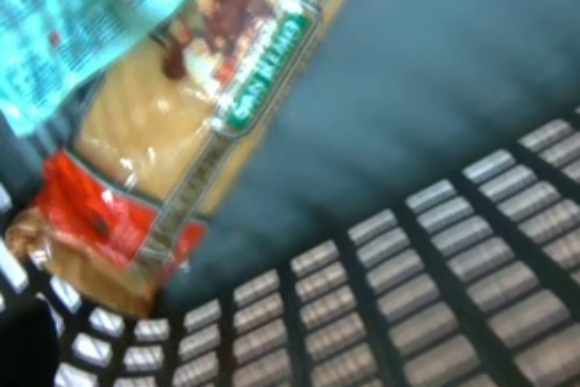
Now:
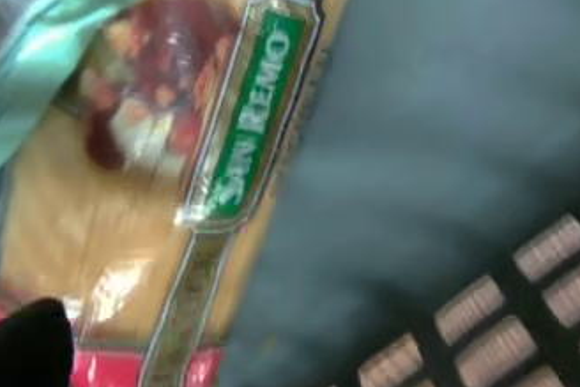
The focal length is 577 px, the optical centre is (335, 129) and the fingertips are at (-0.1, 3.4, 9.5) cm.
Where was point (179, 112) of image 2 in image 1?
[225, 54]
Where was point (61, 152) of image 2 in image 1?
[144, 66]
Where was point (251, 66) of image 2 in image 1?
[273, 37]
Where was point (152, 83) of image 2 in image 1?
[215, 33]
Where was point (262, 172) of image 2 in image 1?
[263, 104]
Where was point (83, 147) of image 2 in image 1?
[161, 64]
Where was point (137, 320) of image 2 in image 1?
[160, 187]
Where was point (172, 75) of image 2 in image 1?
[227, 31]
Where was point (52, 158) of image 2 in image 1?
[137, 69]
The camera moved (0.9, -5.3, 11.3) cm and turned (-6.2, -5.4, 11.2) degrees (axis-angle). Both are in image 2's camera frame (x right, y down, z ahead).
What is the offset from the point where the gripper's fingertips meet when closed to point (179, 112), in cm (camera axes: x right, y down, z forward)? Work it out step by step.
In image 1: (225, 54)
Lens distortion: small
Corrected for the turn = (225, 54) rotated by (6.2, 5.4, -11.2) degrees = (260, 9)
Parallax in y = 9 - 112 = -103 px
Pixels from centre = 9 - 129 = -120 px
Depth = (focal length · move down - pixels from centre · move ahead) / parallax = (577 · (-5.3) - (-120) · 11.3) / (-103) = (-3058.1 - (-1356)) / (-103) = -1702.1 / (-103) = 16.5 cm
Right of the camera = (x - centre x) · depth / focal length = (179 - 335) · 16.5 / 577 = -4.5 cm
Down from the camera = (y - centre y) · depth / focal length = (112 - 129) · 16.5 / 577 = -0.5 cm
Offset = (right, down, depth) - fingertips = (-4.5, -0.5, 16.5) - (-0.1, 3.4, 9.5) = (-4.4, -3.9, 7.0) cm
Between the fingers? no
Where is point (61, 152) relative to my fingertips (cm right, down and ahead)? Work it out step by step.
In image 1: (144, 66)
Lens distortion: small
Corrected for the turn = (144, 66) rotated by (6.2, 5.4, -11.2) degrees = (186, 38)
Parallax in x = 186 - 61 = 125 px
Pixels from centre = 186 - 335 = -149 px
Depth = (focal length · move right - pixels from centre · move ahead) / parallax = (577 · 0.9 - (-149) · 11.3) / 125 = (519.3 - (-1683.7)) / 125 = 2203 / 125 = 17.6 cm
Right of the camera = (x - centre x) · depth / focal length = (61 - 335) · 17.6 / 577 = -8.4 cm
Down from the camera = (y - centre y) · depth / focal length = (152 - 129) · 17.6 / 577 = 0.7 cm
Offset = (right, down, depth) - fingertips = (-8.4, 0.7, 17.6) - (-0.1, 3.4, 9.5) = (-8.3, -2.7, 8.1) cm
Between the fingers? no
